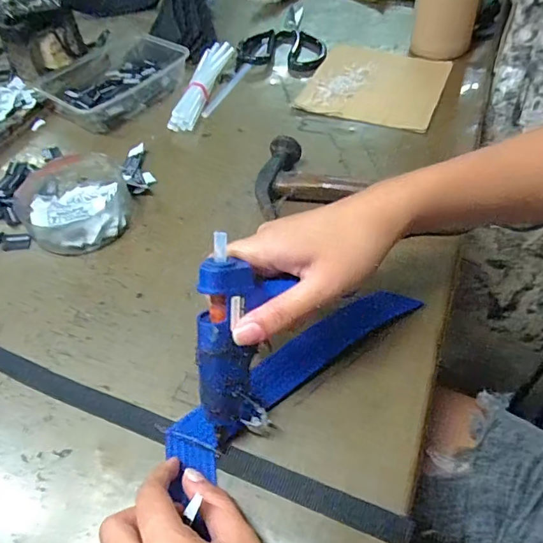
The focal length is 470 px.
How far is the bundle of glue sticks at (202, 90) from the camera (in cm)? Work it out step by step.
Edge pixels: (225, 41), (176, 131)
Physical size ≈ 12.8 cm
Size in the image = √((225 − 176)² + (131 − 41)²) = 102 px
Depth = focal length × physical size / size in the image = 470 × 12.8 / 102 = 59.0 cm
